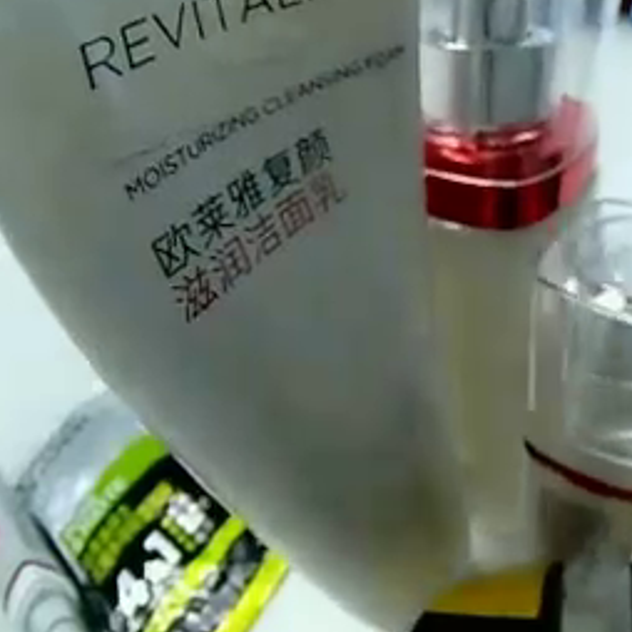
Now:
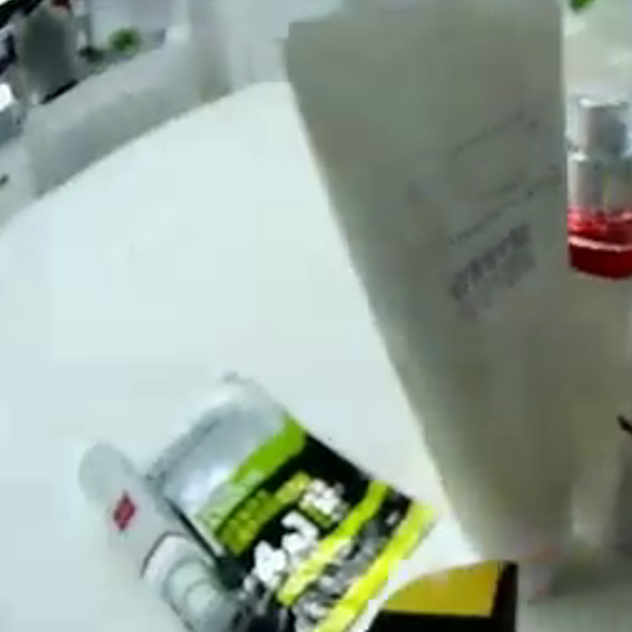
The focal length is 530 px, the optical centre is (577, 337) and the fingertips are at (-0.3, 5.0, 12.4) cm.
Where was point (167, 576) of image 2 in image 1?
[28, 612]
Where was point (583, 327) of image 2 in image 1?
[453, 300]
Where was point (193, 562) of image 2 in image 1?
[54, 595]
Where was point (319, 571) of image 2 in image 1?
[185, 605]
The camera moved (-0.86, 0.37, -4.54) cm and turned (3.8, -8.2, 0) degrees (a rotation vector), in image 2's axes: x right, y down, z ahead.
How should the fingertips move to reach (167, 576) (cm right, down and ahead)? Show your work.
Match in image 1: (28, 612)
Lens distortion: too large to triangulate
Depth by eye: about 14.2 cm
Right of the camera: about -15.8 cm
Down from the camera: about 9.2 cm
Offset = (right, down, depth) - fingertips = (-15.8, 9.2, 14.2) - (-0.3, 5.0, 12.4) = (-15.5, 4.2, 1.8) cm
Between the fingers? no
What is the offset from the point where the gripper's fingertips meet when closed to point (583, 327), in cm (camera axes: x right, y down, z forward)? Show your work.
Match in image 1: (453, 300)
Lens distortion: small
With the camera's turn undone = (453, 300) rotated by (-3.8, 8.2, 0) degrees = (531, 336)
Disparity in x = 531 - 583 = -52 px
Pixels from centre = 531 - 577 = -46 px
Depth = (focal length * move right - pixels from centre * move ahead) / disparity = (530 * (-0.86) - (-46) * (-4.54)) / (-52) = (-455.8 - 208.84) / (-52) = -664.64 / (-52) = 12.8 cm
Right of the camera = (x - centre x) * depth / focal length = (583 - 577) * 12.8 / 530 = 0.1 cm
Down from the camera = (y - centre y) * depth / focal length = (327 - 337) * 12.8 / 530 = -0.2 cm
Offset = (right, down, depth) - fingertips = (0.1, -0.2, 12.8) - (-0.3, 5.0, 12.4) = (0.4, -5.2, 0.4) cm
Between the fingers? no
